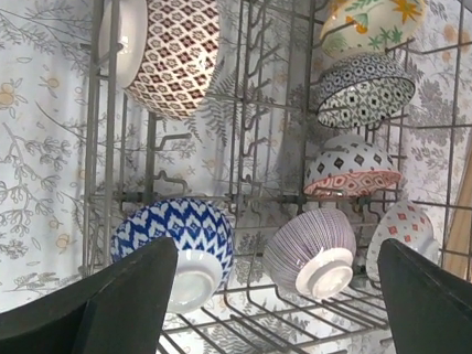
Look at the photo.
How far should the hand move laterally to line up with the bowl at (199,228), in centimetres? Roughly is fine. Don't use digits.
Seven centimetres to the left
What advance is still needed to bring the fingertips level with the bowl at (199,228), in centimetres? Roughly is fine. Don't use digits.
Twelve centimetres
